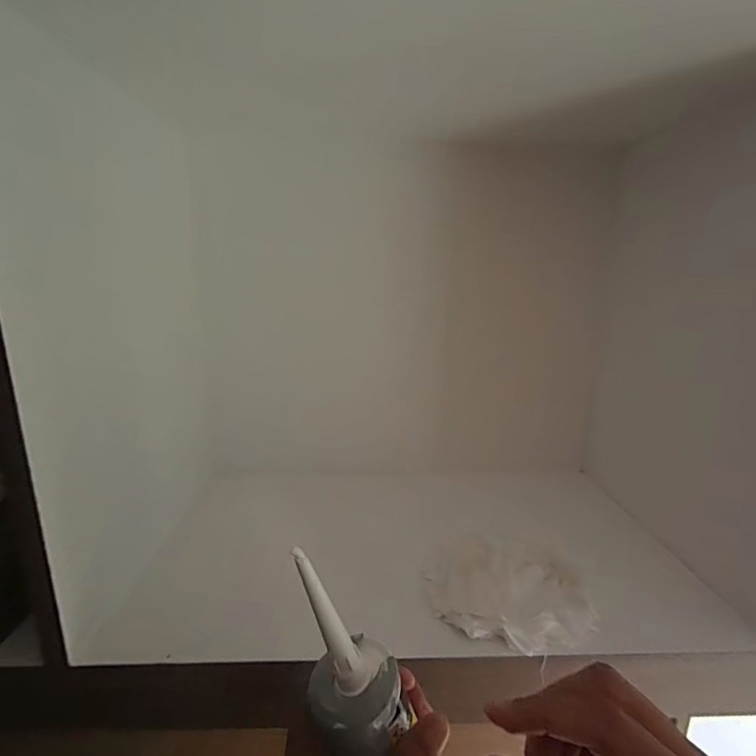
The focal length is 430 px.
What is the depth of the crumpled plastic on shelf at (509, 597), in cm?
46.6
